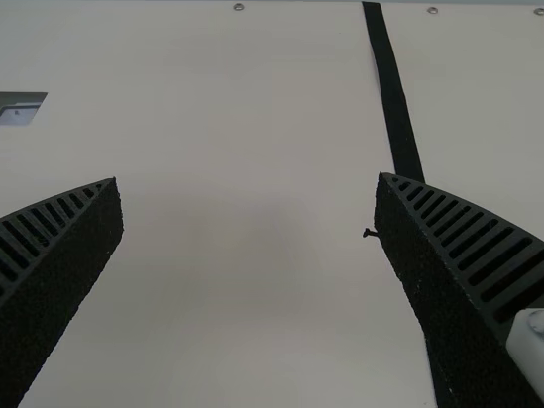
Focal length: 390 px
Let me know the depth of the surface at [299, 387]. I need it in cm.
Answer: about 24.9cm
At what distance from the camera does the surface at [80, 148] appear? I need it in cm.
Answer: about 37.1cm
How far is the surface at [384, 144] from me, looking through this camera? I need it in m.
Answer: about 0.367m
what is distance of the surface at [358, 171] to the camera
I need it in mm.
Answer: about 349mm
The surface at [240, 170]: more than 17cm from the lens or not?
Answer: yes
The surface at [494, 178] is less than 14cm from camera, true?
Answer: no
